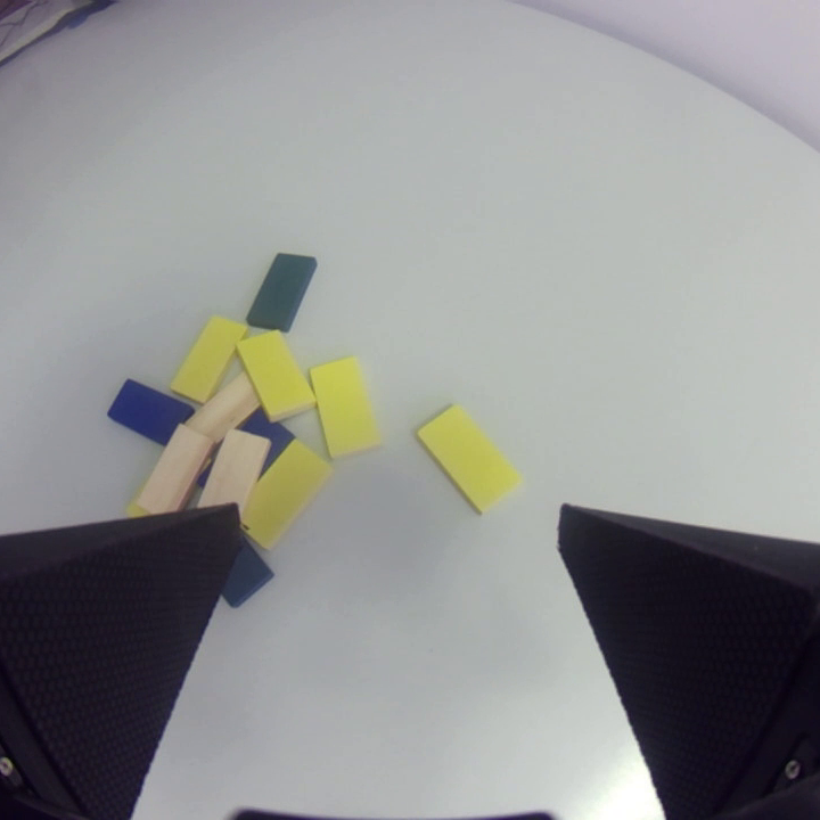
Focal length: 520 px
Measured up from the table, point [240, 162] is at 0 inches.
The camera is 8 inches above the table.
